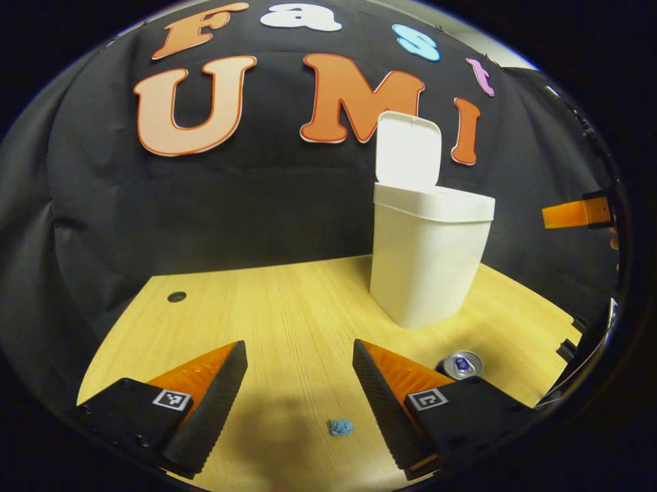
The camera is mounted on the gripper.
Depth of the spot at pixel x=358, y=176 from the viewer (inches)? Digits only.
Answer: 22
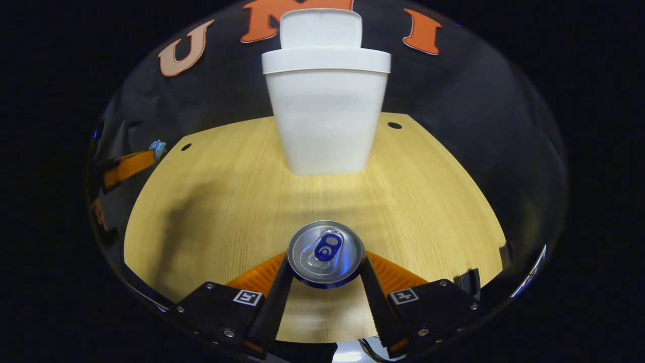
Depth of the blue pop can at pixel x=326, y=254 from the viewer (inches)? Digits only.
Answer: 5
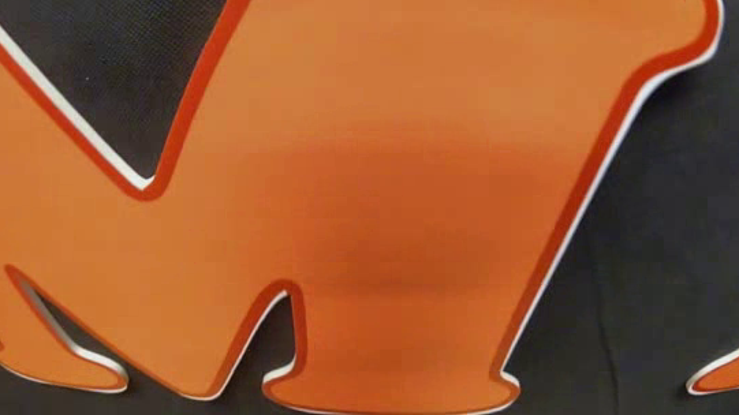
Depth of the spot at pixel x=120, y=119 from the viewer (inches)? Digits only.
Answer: 5
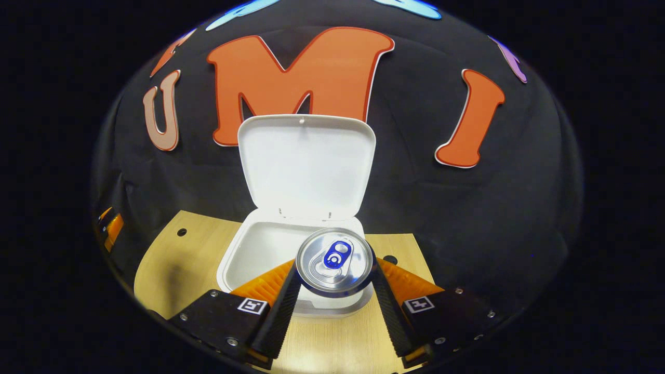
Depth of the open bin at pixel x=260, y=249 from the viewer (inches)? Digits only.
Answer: 11
